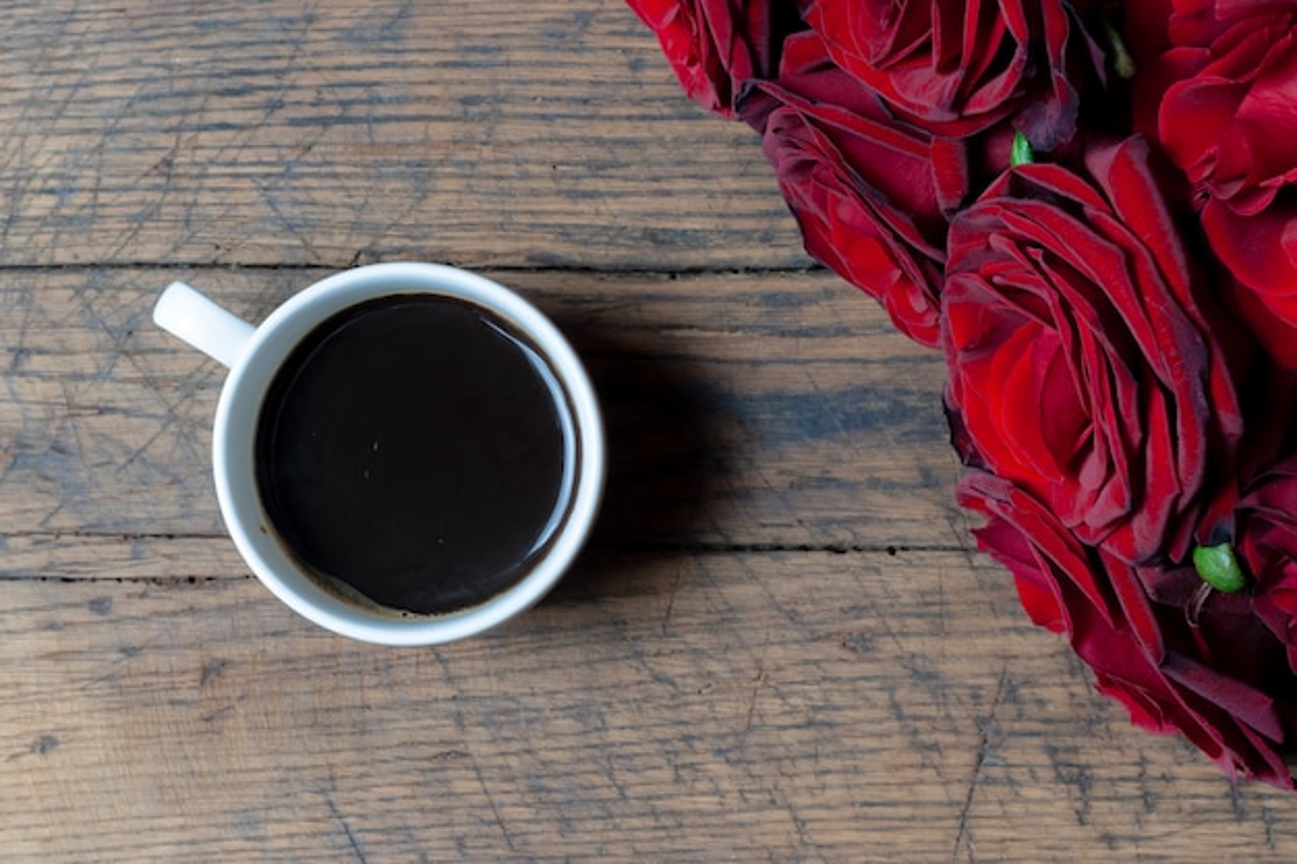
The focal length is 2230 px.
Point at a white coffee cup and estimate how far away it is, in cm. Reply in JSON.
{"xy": [253, 388], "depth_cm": 52.4}
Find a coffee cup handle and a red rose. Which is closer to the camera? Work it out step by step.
Coffee cup handle: at (202, 324), depth ≈ 52.3 cm
Red rose: at (1088, 355), depth ≈ 40.2 cm
Compare the depths: 40.2 < 52.3
Closer to the camera: red rose
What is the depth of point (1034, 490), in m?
0.433
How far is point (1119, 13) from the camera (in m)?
0.418
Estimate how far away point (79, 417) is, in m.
0.558
